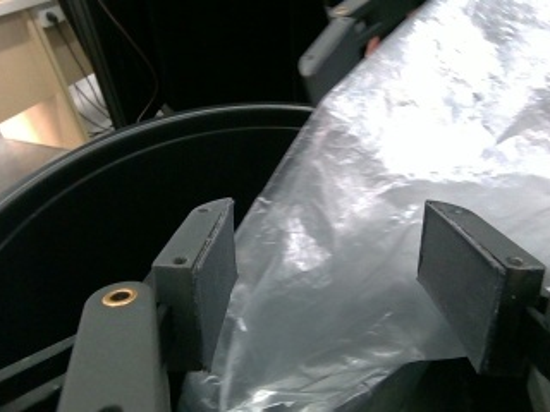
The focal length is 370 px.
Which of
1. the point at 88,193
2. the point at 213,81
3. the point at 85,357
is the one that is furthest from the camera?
the point at 213,81

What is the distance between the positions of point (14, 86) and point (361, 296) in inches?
75.13

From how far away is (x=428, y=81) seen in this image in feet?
0.511

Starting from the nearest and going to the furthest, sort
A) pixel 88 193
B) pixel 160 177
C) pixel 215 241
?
1. pixel 215 241
2. pixel 88 193
3. pixel 160 177

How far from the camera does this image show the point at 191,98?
160.8 cm

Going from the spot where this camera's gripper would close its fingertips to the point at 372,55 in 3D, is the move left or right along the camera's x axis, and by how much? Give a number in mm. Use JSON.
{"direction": "right", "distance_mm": 28}

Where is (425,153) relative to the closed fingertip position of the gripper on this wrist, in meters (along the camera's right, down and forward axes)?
(0.045, -0.029, 0.035)

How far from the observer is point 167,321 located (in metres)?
0.070

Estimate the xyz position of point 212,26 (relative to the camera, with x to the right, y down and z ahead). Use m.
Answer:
(-0.217, -0.627, 1.311)

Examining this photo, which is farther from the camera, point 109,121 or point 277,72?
point 109,121

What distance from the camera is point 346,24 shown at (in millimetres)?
164

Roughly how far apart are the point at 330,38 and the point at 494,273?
127 mm

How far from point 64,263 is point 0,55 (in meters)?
1.734

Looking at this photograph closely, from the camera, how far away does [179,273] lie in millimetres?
70

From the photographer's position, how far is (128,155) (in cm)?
22.4

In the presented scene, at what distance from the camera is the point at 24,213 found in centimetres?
18.6

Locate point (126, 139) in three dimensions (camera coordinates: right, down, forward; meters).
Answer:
(-0.086, -0.039, 0.222)

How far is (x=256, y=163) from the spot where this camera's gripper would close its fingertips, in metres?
0.147

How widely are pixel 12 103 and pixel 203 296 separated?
1.921 m

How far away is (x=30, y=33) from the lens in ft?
5.201

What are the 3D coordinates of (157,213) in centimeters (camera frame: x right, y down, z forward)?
(-7.5, 0.5, 24.5)

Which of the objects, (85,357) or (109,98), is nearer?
(85,357)

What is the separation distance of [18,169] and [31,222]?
2.064m

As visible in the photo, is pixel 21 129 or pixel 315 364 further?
pixel 21 129

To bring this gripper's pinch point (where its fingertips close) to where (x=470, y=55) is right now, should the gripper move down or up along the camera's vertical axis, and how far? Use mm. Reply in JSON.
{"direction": "up", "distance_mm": 72}

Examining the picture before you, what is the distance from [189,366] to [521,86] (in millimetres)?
158

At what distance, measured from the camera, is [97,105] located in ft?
6.691
